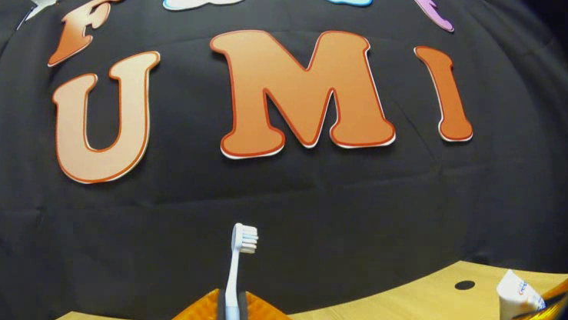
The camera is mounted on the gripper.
(1) quick check: the surface at x=168, y=138 or the surface at x=419, y=278 closer to cam?
Solution: The surface at x=168, y=138
(2) What's the range from the camera to the surface at x=225, y=24?
Solution: 50.8 centimetres
(3) Measure how far the surface at x=168, y=138 and the surface at x=419, y=278 are from each other.
Solution: 73.7 centimetres
(4) Determine whether the surface at x=367, y=105 is positioned at a distance of less than 100 centimetres from the camera. Yes or no?
Solution: Yes
(5) Find the real distance, not the image one, between the surface at x=225, y=24 and the surface at x=323, y=19.
Solution: 25.4 centimetres
(6) Please report the distance between the lens and the surface at x=363, y=28.
Solution: 57.3 centimetres
